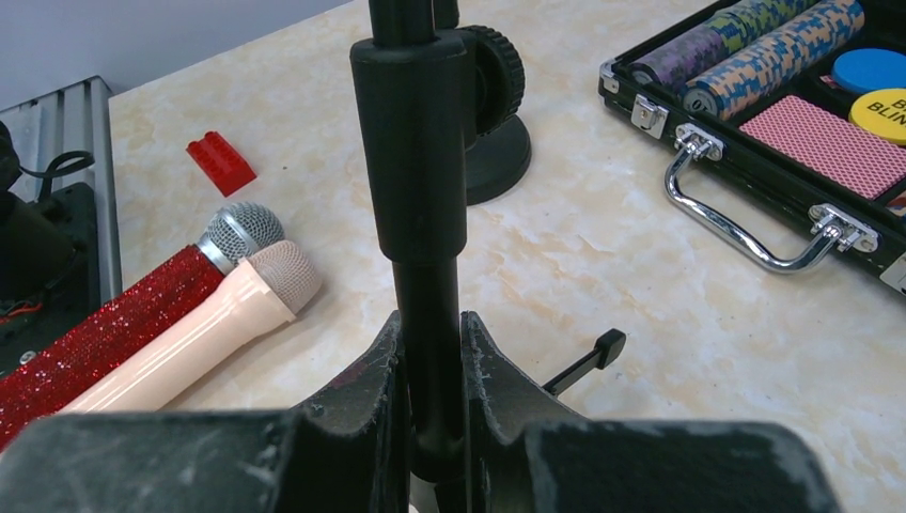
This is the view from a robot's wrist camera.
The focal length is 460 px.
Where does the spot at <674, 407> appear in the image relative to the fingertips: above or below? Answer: The spot at <674, 407> appears below the fingertips in the image.
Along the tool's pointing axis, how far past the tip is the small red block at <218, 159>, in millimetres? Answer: That'd be 236 mm.
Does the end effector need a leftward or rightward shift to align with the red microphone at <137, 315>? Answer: My answer: left.
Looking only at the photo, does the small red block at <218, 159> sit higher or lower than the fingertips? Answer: In the photo, the small red block at <218, 159> appears higher than the fingertips.
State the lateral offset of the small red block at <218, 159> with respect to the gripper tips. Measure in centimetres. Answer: Looks like 19.5 cm to the left.
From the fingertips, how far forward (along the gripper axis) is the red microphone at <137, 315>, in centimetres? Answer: Estimated 7.4 cm.
